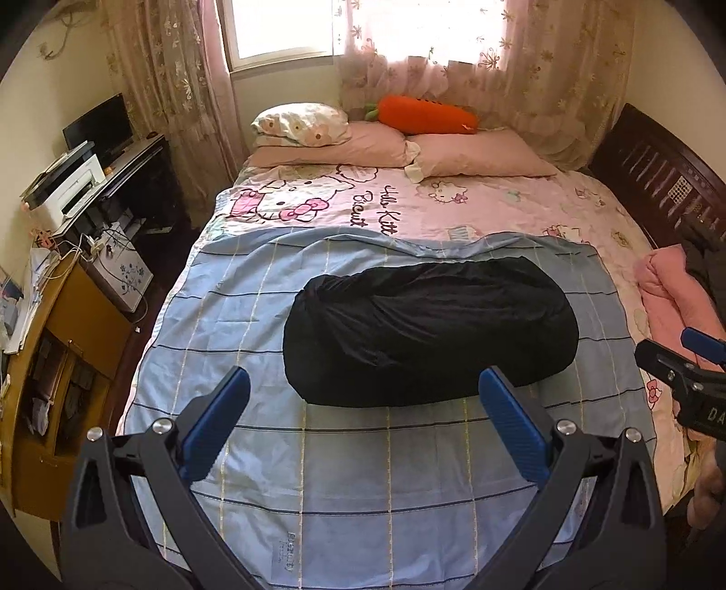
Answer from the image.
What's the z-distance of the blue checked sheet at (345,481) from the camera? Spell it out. forty-one centimetres
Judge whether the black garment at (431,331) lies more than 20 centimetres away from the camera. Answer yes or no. yes
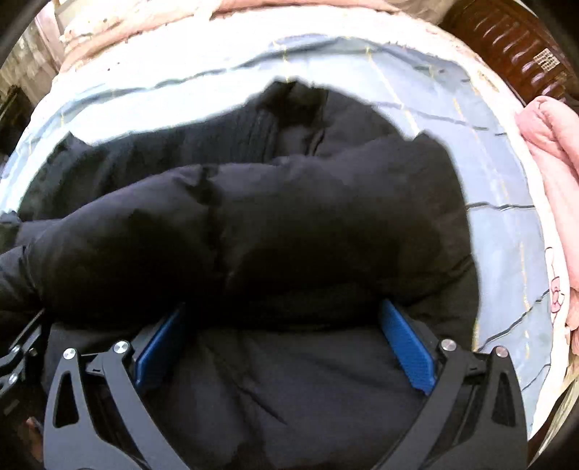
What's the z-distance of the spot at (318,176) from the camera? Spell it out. nine centimetres
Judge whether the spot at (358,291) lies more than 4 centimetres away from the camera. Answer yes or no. yes
